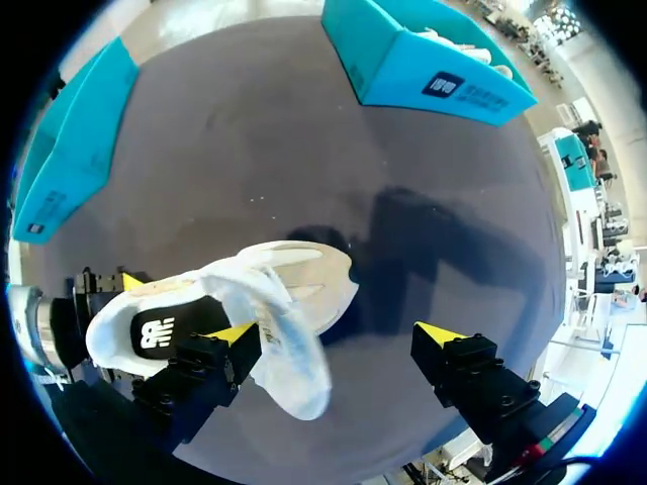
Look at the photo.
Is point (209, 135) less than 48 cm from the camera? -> yes
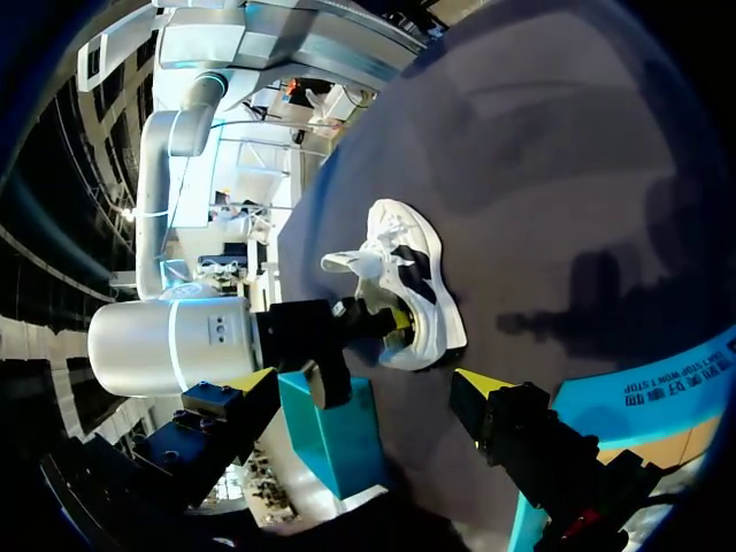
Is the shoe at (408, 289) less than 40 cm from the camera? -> yes
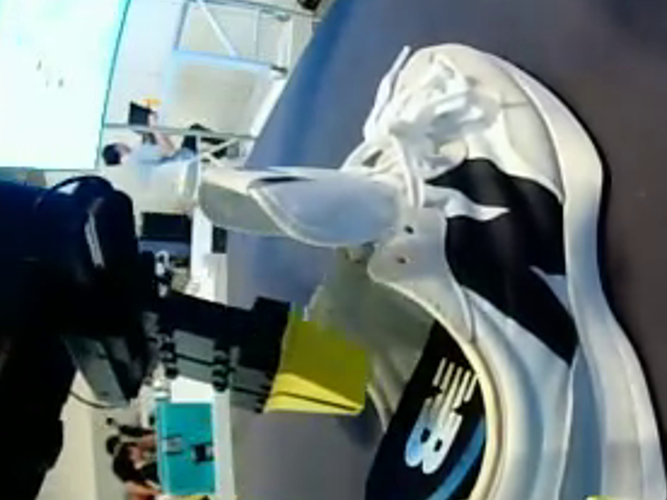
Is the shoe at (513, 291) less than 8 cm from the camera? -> no
